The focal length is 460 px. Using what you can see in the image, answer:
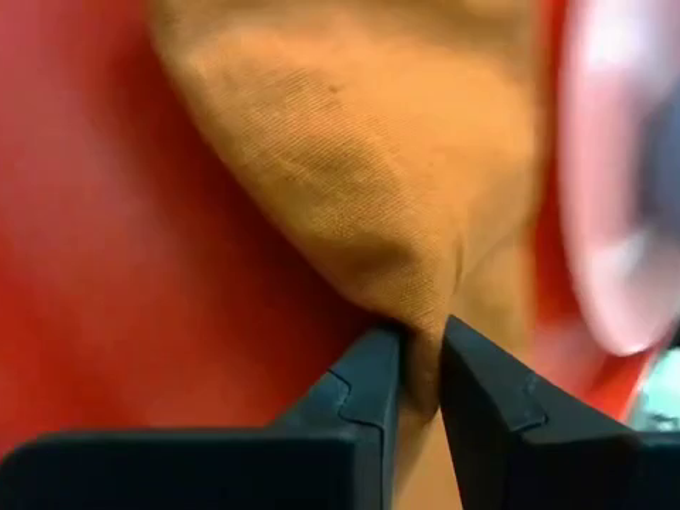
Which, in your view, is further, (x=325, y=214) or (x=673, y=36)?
(x=673, y=36)

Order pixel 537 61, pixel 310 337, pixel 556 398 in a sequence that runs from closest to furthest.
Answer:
pixel 556 398
pixel 310 337
pixel 537 61

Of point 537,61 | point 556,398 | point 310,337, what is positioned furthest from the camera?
point 537,61

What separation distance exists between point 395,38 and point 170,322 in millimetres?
93

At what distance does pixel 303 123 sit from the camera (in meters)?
0.098

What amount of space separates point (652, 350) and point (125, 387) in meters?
0.292

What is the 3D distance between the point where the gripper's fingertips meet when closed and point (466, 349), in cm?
2.4

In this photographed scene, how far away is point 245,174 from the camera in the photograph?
0.322 feet

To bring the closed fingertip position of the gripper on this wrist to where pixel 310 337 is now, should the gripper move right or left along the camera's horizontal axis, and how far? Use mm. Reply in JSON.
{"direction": "left", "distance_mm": 27}

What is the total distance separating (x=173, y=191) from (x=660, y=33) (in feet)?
0.962

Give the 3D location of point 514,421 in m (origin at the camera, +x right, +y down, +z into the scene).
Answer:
(0.024, 0.023, 0.060)

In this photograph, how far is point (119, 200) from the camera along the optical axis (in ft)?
0.315

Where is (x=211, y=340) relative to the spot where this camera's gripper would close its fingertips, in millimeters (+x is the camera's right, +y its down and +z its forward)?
(-50, 0, 2)

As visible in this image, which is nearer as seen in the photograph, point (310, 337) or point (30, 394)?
point (30, 394)

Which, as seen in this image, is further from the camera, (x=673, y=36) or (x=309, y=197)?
(x=673, y=36)

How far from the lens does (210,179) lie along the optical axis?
10.7cm

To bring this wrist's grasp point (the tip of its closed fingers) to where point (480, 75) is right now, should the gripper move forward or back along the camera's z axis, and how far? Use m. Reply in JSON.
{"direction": "forward", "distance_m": 0.038}

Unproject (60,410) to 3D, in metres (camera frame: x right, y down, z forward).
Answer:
(-0.054, 0.030, 0.093)

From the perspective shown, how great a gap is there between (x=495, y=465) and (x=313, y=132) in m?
0.072

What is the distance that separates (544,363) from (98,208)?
0.188 m

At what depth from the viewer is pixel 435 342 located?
3.77 inches

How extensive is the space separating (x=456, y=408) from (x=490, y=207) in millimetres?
79

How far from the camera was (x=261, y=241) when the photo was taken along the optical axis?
115mm

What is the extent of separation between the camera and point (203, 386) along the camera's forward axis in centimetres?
11.0

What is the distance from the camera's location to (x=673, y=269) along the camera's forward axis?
0.957 feet

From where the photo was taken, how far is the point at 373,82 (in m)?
0.114

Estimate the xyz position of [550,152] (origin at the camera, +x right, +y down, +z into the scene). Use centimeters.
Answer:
(8.6, -4.2, 18.0)
